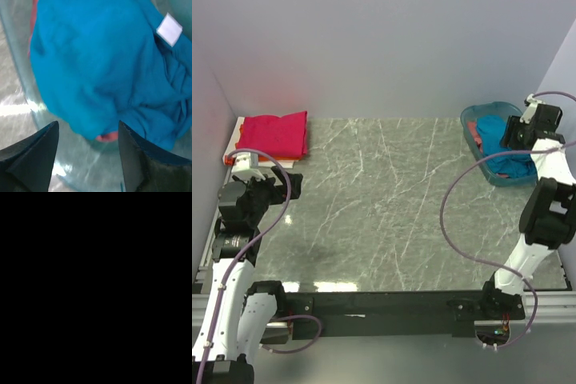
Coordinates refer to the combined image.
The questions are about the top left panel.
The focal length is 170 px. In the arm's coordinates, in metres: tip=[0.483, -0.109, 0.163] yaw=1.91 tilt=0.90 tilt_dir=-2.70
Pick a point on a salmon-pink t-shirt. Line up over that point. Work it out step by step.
Salmon-pink t-shirt: pixel (104, 137)
Where the gripper would land: (96, 120)
Offset right in the picture ≈ 0.005 m
Offset up in the picture ≈ -0.030 m
Picture right, in the arm's axes = (cos(yaw), sin(yaw)) = (cos(1.91), sin(1.91)) = (-0.333, 0.943)
Picture up, in the arm's axes = (-sin(yaw), cos(yaw)) = (-0.943, -0.333)
Move = offset right * picture right + offset up * picture up = 0.005 * (-0.333, 0.943) + (-0.030) * (-0.943, -0.333) = (0.027, 0.015) m
Goal = tip + move = (0.483, -0.109) + (0.027, 0.015) = (0.510, -0.094) m
Length of the move = sqrt(0.027^2 + 0.015^2) = 0.031 m
Lined up already (within 0.02 m)? 0.031 >= 0.02, so no
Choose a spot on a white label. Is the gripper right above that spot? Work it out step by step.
White label: pixel (168, 29)
Where the gripper would land: (96, 120)
Offset right in the picture ≈ 0.082 m
Offset up in the picture ≈ 0.101 m
Picture right, in the arm's axes = (cos(yaw), sin(yaw)) = (cos(1.91), sin(1.91)) = (-0.333, 0.943)
Picture up, in the arm's axes = (-sin(yaw), cos(yaw)) = (-0.943, -0.333)
Move = offset right * picture right + offset up * picture up = 0.082 * (-0.333, 0.943) + 0.101 * (-0.943, -0.333) = (-0.123, 0.044) m
Goal = tip + move = (0.483, -0.109) + (-0.123, 0.044) = (0.360, -0.065) m
Length of the move = sqrt((-0.123)^2 + 0.044^2) = 0.131 m
Lined up (within 0.02 m)? 0.131 >= 0.02, so no
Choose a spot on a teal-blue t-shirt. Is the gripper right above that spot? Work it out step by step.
Teal-blue t-shirt: pixel (103, 74)
Where the gripper would land: (96, 120)
Offset right in the picture ≈ 0.012 m
Offset up in the picture ≈ 0.050 m
Picture right, in the arm's axes = (cos(yaw), sin(yaw)) = (cos(1.91), sin(1.91)) = (-0.333, 0.943)
Picture up, in the arm's axes = (-sin(yaw), cos(yaw)) = (-0.943, -0.333)
Move = offset right * picture right + offset up * picture up = 0.012 * (-0.333, 0.943) + 0.050 * (-0.943, -0.333) = (-0.051, -0.005) m
Goal = tip + move = (0.483, -0.109) + (-0.051, -0.005) = (0.432, -0.114) m
Length of the move = sqrt((-0.051)^2 + (-0.005)^2) = 0.051 m
Lined up (within 0.02 m)? 0.051 >= 0.02, so no
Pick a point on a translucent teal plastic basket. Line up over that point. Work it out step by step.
Translucent teal plastic basket: pixel (82, 181)
Where the gripper would land: (96, 120)
Offset right in the picture ≈ -0.036 m
Offset up in the picture ≈ -0.114 m
Picture right, in the arm's axes = (cos(yaw), sin(yaw)) = (cos(1.91), sin(1.91)) = (-0.333, 0.943)
Picture up, in the arm's axes = (-sin(yaw), cos(yaw)) = (-0.943, -0.333)
Move = offset right * picture right + offset up * picture up = -0.036 * (-0.333, 0.943) + (-0.114) * (-0.943, -0.333) = (0.119, 0.004) m
Goal = tip + move = (0.483, -0.109) + (0.119, 0.004) = (0.602, -0.105) m
Length of the move = sqrt(0.119^2 + 0.004^2) = 0.119 m
Lined up already (within 0.02 m)? 0.119 >= 0.02, so no
